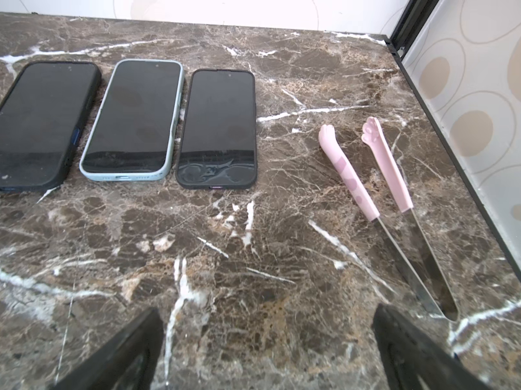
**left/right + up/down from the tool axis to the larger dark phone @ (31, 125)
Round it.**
left by 22 cm, then up by 5 cm

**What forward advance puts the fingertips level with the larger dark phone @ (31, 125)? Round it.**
15 cm

